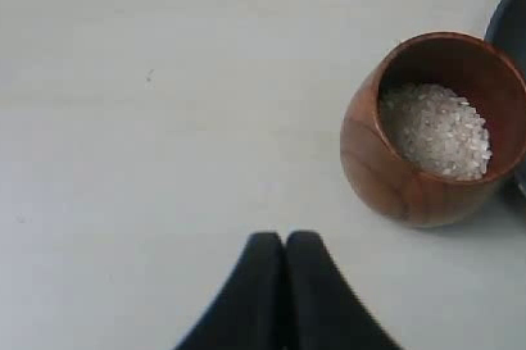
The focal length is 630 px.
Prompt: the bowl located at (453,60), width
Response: 8.7 centimetres

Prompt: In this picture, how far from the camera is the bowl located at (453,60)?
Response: 27.9 centimetres

